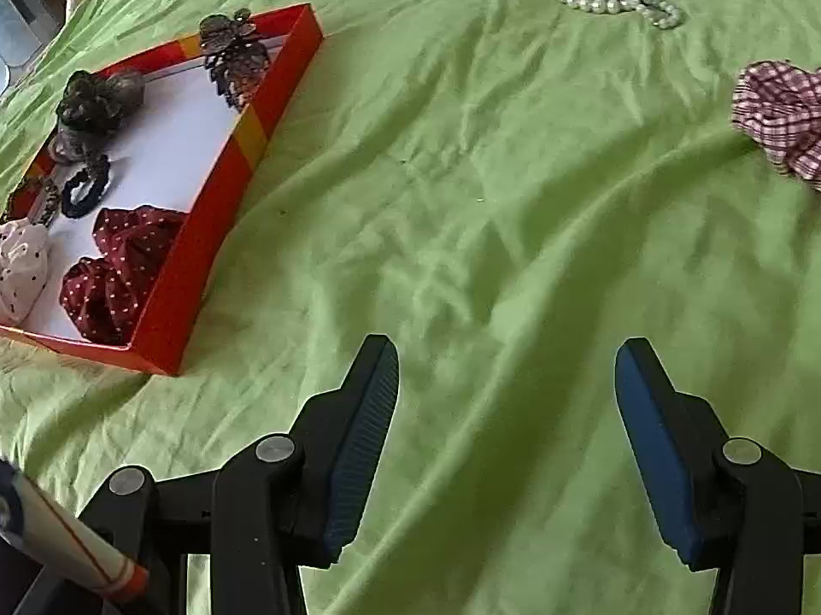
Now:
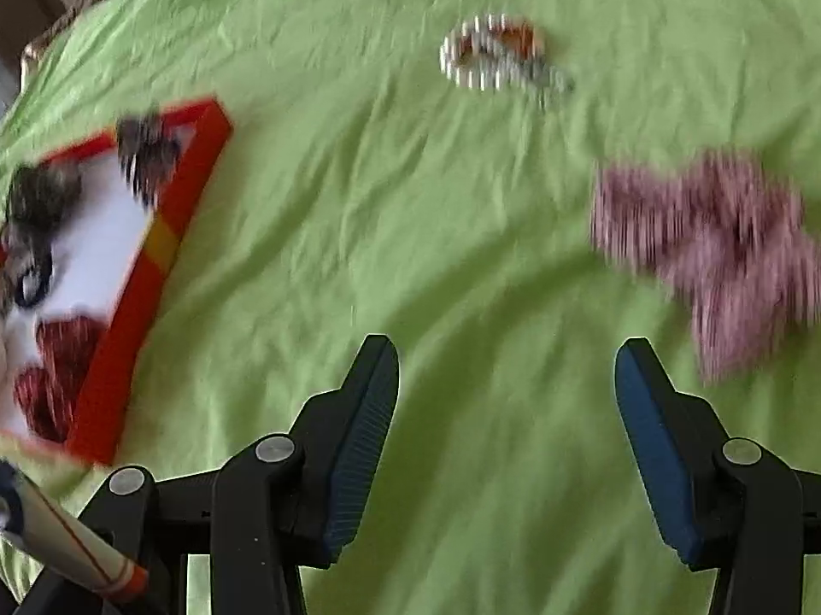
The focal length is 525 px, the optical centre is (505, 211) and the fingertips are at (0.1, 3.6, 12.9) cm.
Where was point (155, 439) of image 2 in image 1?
[238, 334]
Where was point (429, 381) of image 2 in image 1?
[581, 257]
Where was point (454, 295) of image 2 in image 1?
[593, 184]
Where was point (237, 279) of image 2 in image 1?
[339, 174]
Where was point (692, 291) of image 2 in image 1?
out of view
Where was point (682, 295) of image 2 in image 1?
[820, 186]
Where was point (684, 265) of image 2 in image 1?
out of view
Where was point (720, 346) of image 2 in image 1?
out of view
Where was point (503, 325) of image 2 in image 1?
[651, 206]
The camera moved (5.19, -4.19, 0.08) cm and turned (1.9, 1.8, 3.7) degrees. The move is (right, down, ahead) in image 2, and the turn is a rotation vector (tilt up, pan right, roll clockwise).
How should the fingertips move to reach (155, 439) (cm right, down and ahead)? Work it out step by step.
Same point in image 1: (238, 334)
Lens distortion: too large to triangulate
Estimated depth ≈ 19.9 cm
Right of the camera ≈ -17.3 cm
Down from the camera ≈ 11.3 cm
From the fingertips = (right, down, depth) - fingertips = (-17.3, 11.3, 19.9) - (0.1, 3.6, 12.9) = (-17.4, 7.7, 7.0) cm
If I closed now, would that point be between the fingertips? no
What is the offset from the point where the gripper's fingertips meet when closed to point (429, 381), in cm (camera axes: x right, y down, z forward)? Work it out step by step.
Same point in image 1: (581, 257)
Lens distortion: small
Corrected for the turn = (581, 257) rotated by (-1.9, -1.8, -3.7) degrees = (568, 270)
Parallax in x = 568 - 429 = 139 px
Pixels from centre = 568 - 505 = 63 px
Depth = (focal length · move right - pixels from centre · move ahead) / parallax = (525 · 5.19 - 63 · 0.08) / 139 = (2724.75 - 5.04) / 139 = 2719.71 / 139 = 19.6 cm
Right of the camera ≈ -3.0 cm
Down from the camera ≈ 6.6 cm
From the fingertips = (right, down, depth) - fingertips = (-3.0, 6.6, 19.6) - (0.1, 3.6, 12.9) = (-3.1, 3.0, 6.7) cm
If I closed now, would that point be between the fingertips? no
